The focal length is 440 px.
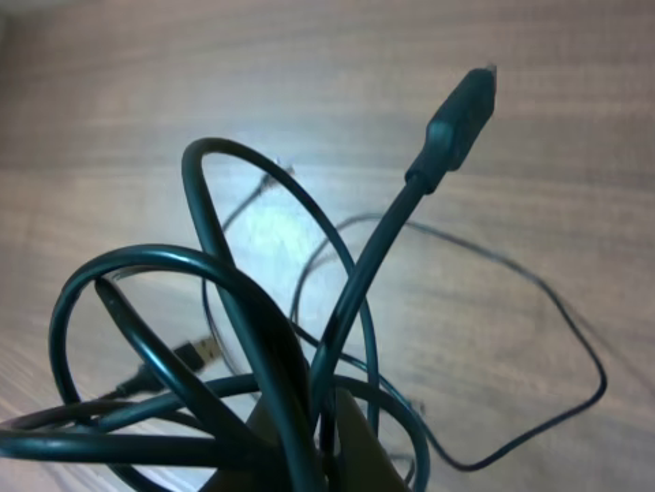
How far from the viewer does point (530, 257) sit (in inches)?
12.83

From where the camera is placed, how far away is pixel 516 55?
1.186 feet

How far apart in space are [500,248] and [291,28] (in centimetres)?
31.9

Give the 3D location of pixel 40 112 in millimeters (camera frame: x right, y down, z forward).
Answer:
(-436, -202, 651)

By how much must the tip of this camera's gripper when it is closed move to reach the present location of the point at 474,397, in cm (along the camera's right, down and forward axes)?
(10.9, 7.4, 22.7)

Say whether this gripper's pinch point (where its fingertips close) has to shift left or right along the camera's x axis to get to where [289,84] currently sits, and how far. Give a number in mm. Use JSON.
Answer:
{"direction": "left", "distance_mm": 36}

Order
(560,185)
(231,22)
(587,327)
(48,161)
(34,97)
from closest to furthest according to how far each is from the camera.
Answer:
(587,327) < (560,185) < (231,22) < (48,161) < (34,97)

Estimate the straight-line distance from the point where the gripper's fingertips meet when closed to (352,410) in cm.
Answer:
1.8

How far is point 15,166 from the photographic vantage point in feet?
2.123

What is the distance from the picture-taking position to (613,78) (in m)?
0.328

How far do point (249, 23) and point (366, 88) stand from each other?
0.606 feet

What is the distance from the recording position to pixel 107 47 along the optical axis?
61.0cm

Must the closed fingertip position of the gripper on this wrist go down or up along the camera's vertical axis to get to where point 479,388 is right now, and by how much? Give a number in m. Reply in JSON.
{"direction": "down", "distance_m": 0.068}

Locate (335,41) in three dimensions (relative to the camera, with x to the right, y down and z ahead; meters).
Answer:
(0.007, -0.204, 0.442)

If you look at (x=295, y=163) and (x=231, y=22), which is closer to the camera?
(x=295, y=163)

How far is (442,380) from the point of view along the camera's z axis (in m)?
0.333

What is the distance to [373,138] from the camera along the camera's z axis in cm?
40.1

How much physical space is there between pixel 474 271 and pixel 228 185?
260 mm

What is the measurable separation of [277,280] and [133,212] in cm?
22.3

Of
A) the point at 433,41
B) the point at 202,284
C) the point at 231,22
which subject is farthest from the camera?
the point at 231,22

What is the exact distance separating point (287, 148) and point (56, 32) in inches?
20.32

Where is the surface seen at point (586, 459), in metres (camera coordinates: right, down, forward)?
(0.165, 0.137, 0.287)

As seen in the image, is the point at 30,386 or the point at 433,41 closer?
the point at 433,41

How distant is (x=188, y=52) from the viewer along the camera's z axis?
0.533 metres

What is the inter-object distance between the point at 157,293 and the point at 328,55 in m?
0.304

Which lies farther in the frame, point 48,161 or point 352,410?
point 48,161

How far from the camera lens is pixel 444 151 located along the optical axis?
3.76 inches
